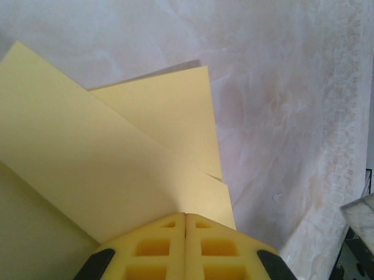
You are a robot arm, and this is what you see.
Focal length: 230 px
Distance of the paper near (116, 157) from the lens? 3in.
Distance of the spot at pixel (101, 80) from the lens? 3in.
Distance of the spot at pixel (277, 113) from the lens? 6in.
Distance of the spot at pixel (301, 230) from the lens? 9in.
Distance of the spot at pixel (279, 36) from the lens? 6in.
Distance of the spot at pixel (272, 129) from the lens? 6in.
